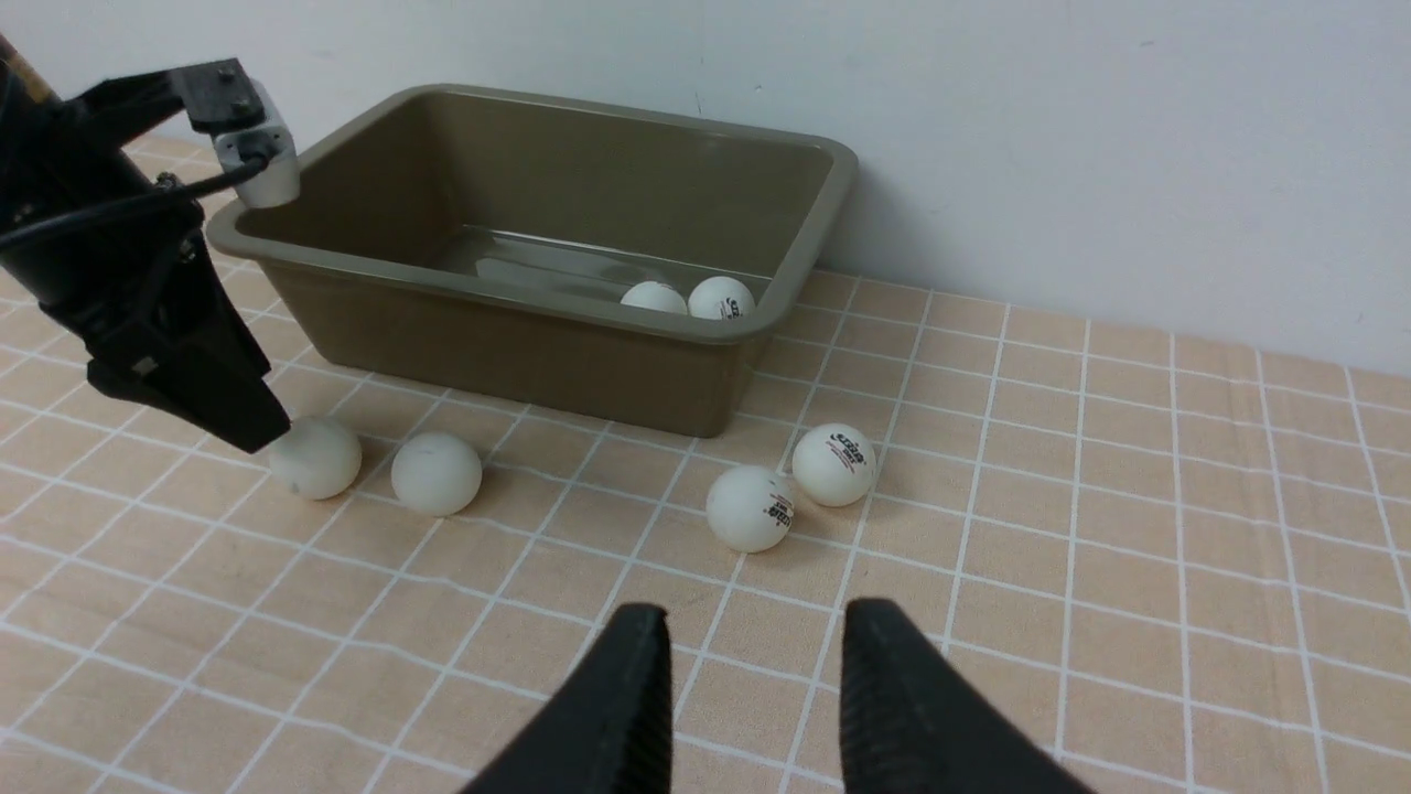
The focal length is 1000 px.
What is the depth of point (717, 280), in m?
0.591
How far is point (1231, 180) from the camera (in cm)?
55.3
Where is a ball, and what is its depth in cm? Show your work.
Pixel: (438, 472)
Opposite edges: (391, 474), (482, 474)
Span in the image = 482 − 391 = 91 px
True span ≈ 4.1 cm
Depth = focal length × true span ÷ span in the image = 1000 × 4.1 ÷ 91 = 45.1 cm
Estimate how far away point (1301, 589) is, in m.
0.450
